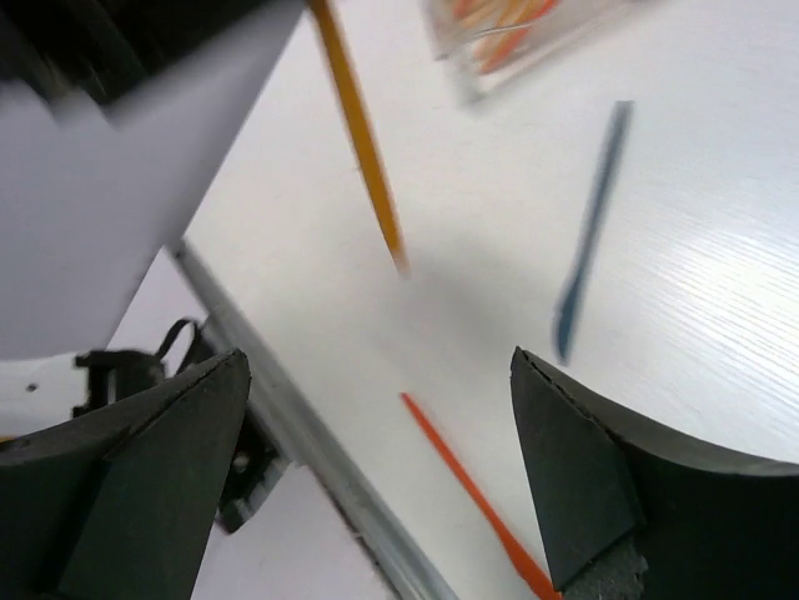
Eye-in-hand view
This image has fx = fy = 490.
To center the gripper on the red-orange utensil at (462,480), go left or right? right
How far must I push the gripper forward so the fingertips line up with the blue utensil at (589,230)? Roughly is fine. 7 inches
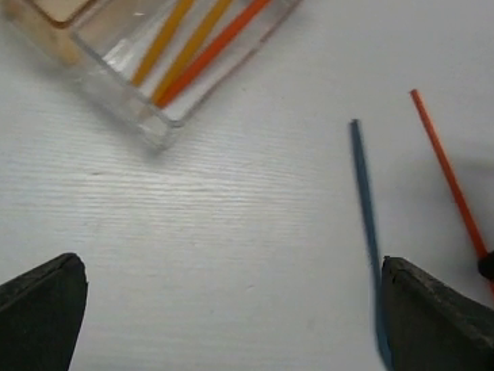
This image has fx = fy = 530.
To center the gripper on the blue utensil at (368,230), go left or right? right
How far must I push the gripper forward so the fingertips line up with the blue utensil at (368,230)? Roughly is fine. 6 inches
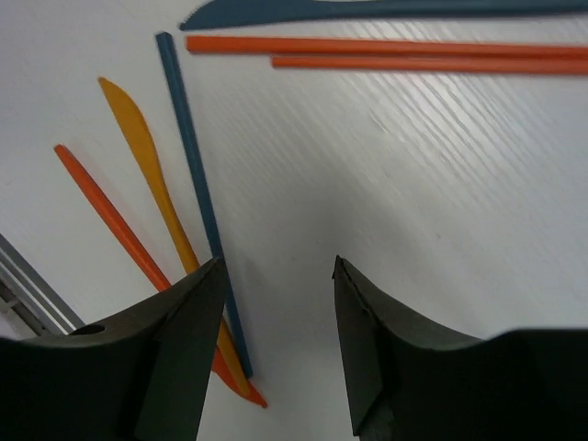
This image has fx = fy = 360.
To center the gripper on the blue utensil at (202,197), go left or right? left
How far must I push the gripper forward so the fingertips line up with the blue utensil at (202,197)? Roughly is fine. 2 inches
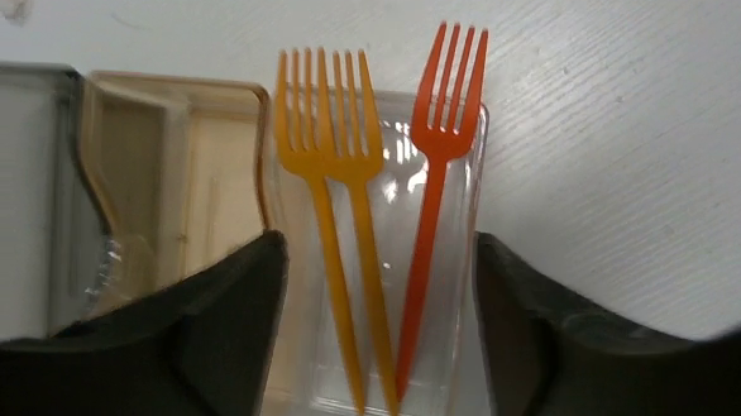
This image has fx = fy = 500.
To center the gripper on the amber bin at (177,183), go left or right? left
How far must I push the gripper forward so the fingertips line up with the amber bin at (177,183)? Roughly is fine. 3 inches
